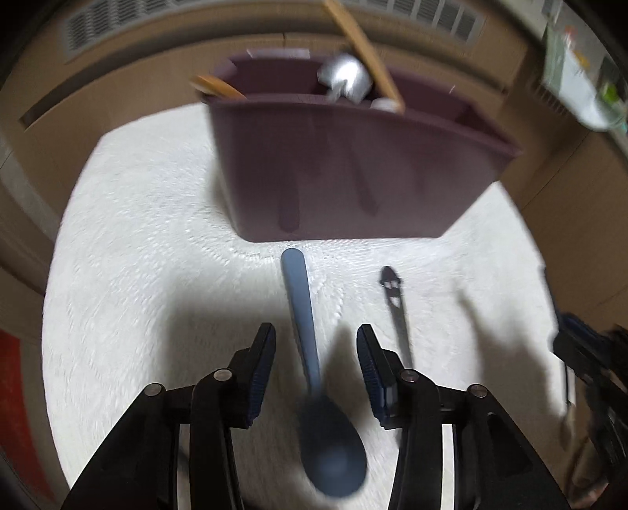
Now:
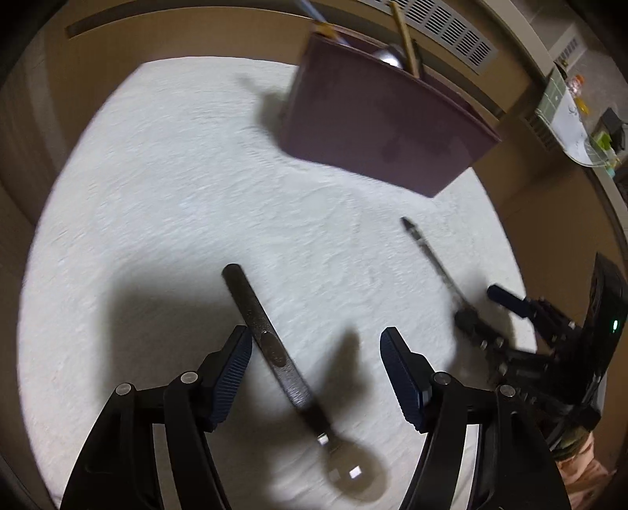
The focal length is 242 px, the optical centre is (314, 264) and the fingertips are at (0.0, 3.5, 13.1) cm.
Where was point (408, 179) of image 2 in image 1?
[405, 227]
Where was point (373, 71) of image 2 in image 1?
[308, 118]
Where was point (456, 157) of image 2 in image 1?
[465, 181]
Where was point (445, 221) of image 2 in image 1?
[459, 264]
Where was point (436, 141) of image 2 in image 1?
[431, 174]
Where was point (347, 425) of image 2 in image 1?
out of view
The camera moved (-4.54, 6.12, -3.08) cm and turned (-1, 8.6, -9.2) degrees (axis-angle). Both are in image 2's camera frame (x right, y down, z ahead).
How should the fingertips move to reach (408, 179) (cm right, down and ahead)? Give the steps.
Match in image 1: (405, 227)
Lens distortion: too large to triangulate
Depth by eye ~ 21.2 cm
Right of the camera ~ 9.1 cm
Down from the camera ~ -8.3 cm
Offset = (right, down, depth) - fingertips = (9.1, -8.3, 21.2) - (0.0, 3.5, 13.1) = (9.1, -11.8, 8.1) cm
Between the fingers? no
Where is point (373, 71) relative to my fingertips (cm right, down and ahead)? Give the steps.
Match in image 1: (308, 118)
Lens distortion: too large to triangulate
Depth by eye ~ 11.3 cm
Right of the camera ~ 3.7 cm
Down from the camera ~ -12.2 cm
Offset = (right, down, depth) - fingertips = (3.7, -12.2, 11.3) - (0.0, 3.5, 13.1) = (3.7, -15.7, -1.8) cm
Between the fingers? no
